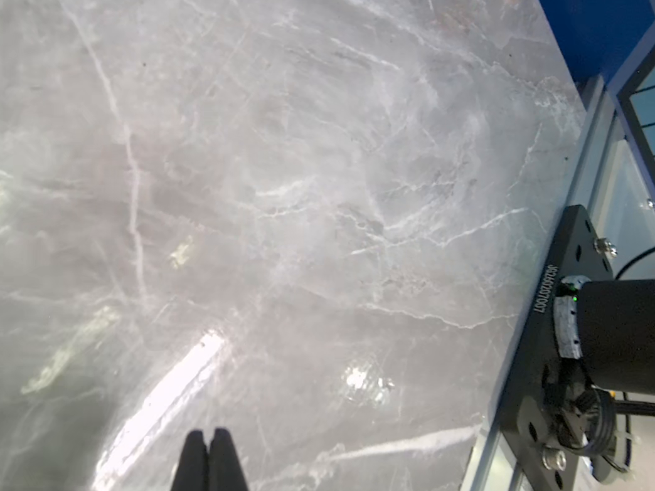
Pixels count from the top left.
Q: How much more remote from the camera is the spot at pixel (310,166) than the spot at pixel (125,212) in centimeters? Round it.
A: about 6 cm
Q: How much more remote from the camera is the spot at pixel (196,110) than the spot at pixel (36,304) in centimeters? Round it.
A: about 4 cm
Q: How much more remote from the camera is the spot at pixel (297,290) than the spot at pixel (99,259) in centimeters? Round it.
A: about 6 cm
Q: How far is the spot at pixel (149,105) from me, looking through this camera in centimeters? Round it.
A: about 13 cm
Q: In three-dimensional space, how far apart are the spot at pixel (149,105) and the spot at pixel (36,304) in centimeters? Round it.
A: about 7 cm
